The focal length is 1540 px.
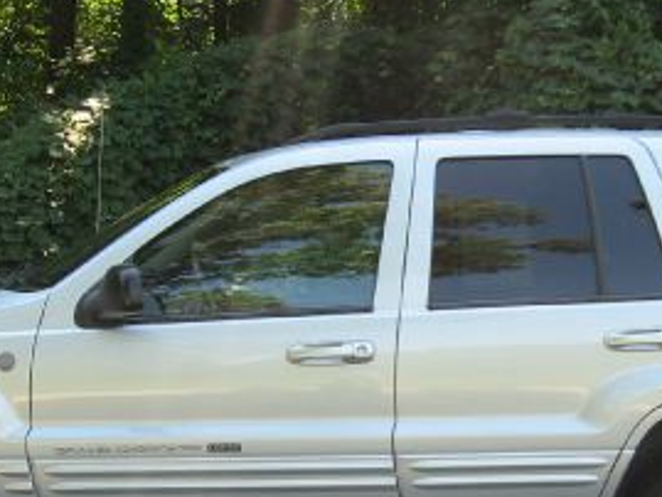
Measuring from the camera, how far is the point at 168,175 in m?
15.1

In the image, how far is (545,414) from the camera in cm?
545

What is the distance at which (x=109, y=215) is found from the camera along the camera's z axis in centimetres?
1465

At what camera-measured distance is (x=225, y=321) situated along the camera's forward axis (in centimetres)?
554

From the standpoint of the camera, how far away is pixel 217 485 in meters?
5.45

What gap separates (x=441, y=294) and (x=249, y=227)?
0.75m

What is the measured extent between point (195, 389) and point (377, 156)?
43.9 inches

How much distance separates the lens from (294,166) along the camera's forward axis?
19.0ft

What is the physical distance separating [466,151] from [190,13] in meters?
23.3

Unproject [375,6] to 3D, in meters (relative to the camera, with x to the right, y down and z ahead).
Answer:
(0.64, -3.46, 22.41)

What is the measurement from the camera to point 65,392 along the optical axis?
216 inches

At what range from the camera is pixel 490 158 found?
5.75 meters

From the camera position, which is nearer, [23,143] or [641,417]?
[641,417]

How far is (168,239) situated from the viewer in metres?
5.69

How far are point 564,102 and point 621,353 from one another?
747 centimetres

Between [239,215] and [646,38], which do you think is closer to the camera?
[239,215]

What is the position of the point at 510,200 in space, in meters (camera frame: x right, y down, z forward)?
(0.66, -0.18, 5.71)

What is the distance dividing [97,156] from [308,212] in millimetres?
8962

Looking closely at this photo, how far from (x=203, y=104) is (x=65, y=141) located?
156 centimetres

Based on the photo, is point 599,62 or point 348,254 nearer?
point 348,254

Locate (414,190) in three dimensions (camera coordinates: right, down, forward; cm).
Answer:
(31, -21, 570)
